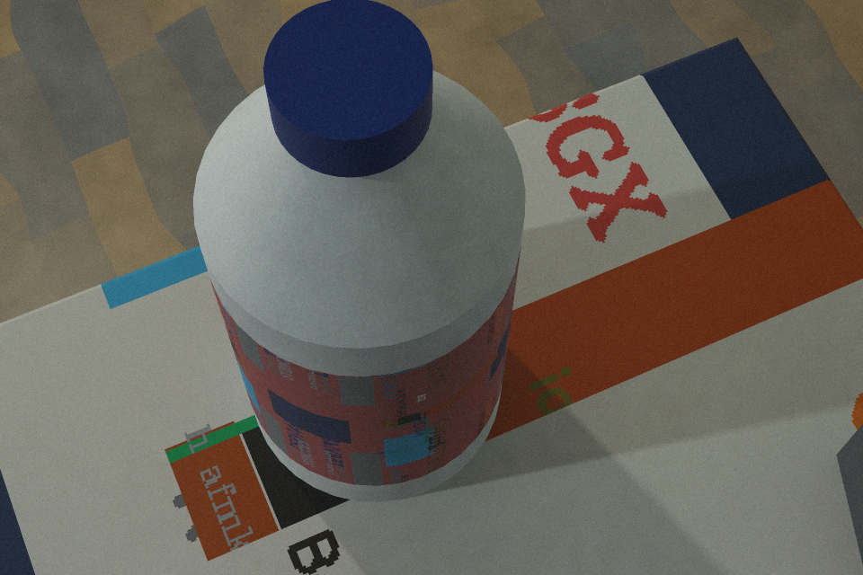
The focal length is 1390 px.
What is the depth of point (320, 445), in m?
0.333
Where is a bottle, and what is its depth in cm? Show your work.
Location: (364, 253)
Edges: (217, 298), (524, 197)
Apparent size = sqrt((524 - 217)**2 + (298 - 197)**2) = 323 px
Real size ~ 6.7 cm
Distance = focal length * real size / apparent size = 1390 * 6.7 / 323 = 28.8 cm
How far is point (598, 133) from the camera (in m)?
0.419
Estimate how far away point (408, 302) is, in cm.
27.0
